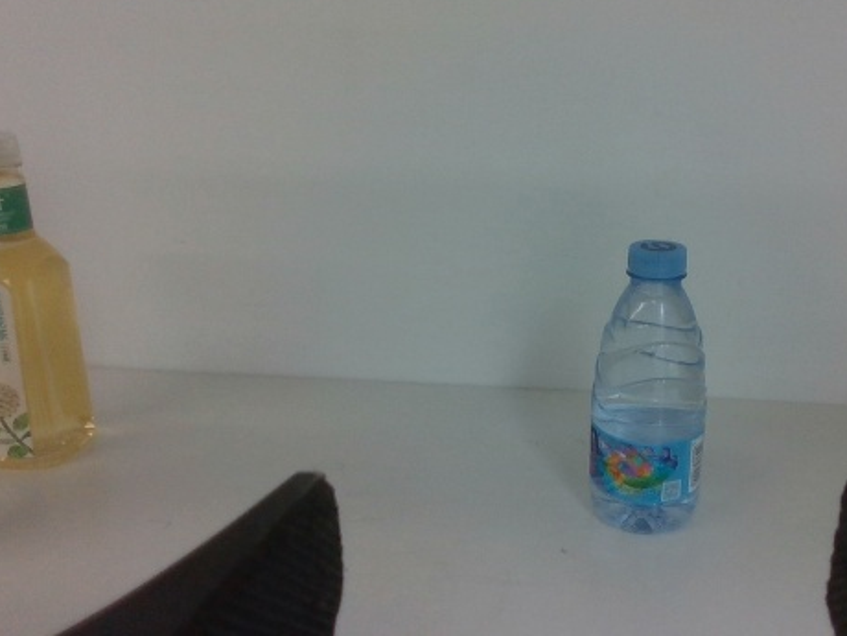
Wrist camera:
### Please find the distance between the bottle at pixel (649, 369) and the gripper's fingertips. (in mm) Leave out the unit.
341

